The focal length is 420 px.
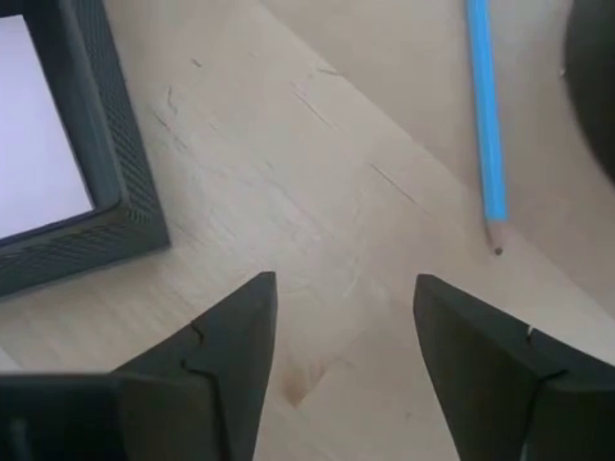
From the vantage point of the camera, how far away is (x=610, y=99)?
147 millimetres

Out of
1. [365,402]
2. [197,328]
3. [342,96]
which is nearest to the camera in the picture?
[197,328]

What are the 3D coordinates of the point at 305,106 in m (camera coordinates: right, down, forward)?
(-0.001, -0.046, 0.154)

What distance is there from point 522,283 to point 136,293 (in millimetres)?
133

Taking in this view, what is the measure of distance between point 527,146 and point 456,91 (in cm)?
3.4

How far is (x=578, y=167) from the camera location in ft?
0.517

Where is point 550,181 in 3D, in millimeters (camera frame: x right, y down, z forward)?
(92, -19, 155)

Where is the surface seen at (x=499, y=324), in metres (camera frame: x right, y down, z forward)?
(0.035, 0.017, 0.076)

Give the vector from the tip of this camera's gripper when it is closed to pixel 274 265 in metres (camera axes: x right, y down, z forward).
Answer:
(-0.023, -0.007, 0.033)

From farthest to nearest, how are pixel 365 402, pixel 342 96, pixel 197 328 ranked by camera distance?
pixel 342 96
pixel 365 402
pixel 197 328

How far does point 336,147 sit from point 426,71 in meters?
0.049

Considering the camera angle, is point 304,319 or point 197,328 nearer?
point 197,328

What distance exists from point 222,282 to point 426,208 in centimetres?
7.6

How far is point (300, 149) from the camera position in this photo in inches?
5.93

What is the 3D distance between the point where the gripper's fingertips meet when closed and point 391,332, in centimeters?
3.8

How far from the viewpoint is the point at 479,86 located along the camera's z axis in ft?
0.526

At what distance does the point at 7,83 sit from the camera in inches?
5.60

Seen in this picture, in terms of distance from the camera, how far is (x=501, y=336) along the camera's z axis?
0.071m

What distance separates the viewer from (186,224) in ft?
0.466

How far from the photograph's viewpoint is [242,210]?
14.5 cm

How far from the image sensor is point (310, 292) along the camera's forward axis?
14.1cm

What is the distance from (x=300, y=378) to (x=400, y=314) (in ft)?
0.130

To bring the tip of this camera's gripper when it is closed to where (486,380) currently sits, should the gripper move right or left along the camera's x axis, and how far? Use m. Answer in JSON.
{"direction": "right", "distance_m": 0.019}

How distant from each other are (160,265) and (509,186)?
128 mm

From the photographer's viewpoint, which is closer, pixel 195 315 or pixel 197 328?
pixel 197 328

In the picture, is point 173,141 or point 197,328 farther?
point 173,141

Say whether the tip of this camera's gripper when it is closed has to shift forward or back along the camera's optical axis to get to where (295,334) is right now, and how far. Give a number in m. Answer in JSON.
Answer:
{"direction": "forward", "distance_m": 0.028}
